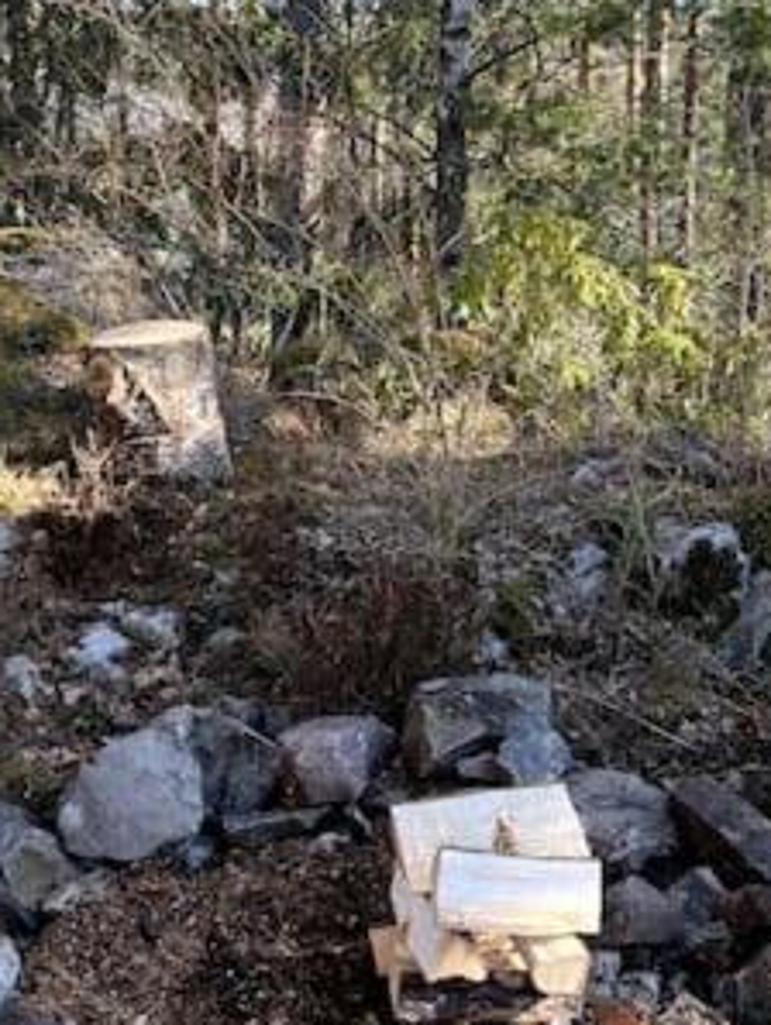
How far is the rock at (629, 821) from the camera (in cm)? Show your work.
Edge pixels: (570, 782), (674, 852)
Physical size ≈ 24.5 cm
Apparent size = sqrt((674 - 570)^2 + (852 - 782)^2) = 125 px
Focal length ≈ 1380 px
Depth = focal length * physical size / apparent size = 1380 * 24.5 / 125 = 270.5 cm
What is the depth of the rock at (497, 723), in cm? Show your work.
Edge pixels: (403, 743), (567, 743)
Physical size ≈ 33.8 cm
Apparent size = 567 - 403 = 164 px
Depth = focal length * physical size / apparent size = 1380 * 33.8 / 164 = 284.4 cm
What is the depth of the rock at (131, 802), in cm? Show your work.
Edge pixels: (57, 804), (207, 803)
Physical size ≈ 29.3 cm
Apparent size = sqrt((207 - 57)^2 + (804 - 803)^2) = 150 px
Depth = focal length * physical size / apparent size = 1380 * 29.3 / 150 = 269.6 cm
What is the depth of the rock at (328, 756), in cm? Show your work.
Edge pixels: (279, 742), (391, 742)
Physical size ≈ 23.0 cm
Apparent size = 391 - 279 = 112 px
Depth = focal length * physical size / apparent size = 1380 * 23.0 / 112 = 283.4 cm
